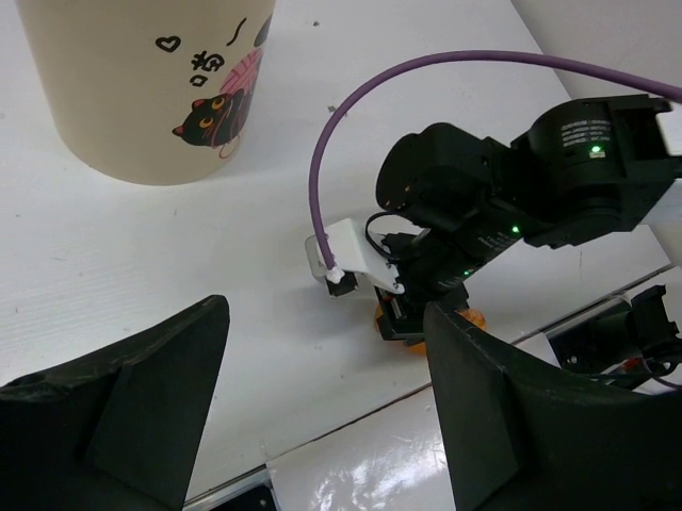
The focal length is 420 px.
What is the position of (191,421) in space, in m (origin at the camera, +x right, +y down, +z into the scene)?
(-0.041, 0.045, 0.115)

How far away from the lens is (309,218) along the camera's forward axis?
51.0cm

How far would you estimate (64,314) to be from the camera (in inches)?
14.80

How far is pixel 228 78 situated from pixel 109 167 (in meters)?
0.166

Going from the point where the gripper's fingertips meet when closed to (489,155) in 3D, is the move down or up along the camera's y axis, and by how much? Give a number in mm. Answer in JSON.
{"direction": "up", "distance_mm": 86}

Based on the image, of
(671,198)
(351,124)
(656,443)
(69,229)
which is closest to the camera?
(656,443)

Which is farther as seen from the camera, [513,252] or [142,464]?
[513,252]

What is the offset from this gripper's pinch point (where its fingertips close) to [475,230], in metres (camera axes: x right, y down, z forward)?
(0.104, -0.038, 0.155)

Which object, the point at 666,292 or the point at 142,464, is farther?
the point at 666,292

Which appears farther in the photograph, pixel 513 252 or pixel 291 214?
pixel 513 252

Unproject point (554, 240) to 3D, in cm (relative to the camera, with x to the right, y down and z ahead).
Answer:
(14.6, -1.3, 28.5)

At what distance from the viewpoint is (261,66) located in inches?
22.50

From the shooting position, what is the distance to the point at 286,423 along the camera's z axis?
413 millimetres

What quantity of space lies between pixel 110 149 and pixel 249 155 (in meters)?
0.160

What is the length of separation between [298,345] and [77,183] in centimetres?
28.2

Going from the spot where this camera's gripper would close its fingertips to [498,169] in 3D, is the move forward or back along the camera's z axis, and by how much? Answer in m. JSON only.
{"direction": "forward", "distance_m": 0.128}

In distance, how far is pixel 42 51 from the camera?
315 mm

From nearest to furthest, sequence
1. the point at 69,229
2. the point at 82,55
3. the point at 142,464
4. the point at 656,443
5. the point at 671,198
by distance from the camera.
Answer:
the point at 656,443, the point at 142,464, the point at 671,198, the point at 82,55, the point at 69,229

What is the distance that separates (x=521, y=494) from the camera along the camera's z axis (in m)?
0.072

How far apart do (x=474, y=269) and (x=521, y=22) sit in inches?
31.63

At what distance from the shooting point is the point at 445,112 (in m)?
0.680

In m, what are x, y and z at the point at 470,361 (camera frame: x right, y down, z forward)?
(0.029, 0.023, 0.095)

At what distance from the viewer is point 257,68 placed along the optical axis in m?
0.397

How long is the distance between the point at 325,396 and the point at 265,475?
0.093 m

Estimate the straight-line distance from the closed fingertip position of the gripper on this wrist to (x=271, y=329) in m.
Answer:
0.306

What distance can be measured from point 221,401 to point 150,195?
0.751ft

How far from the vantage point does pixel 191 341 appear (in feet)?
0.373
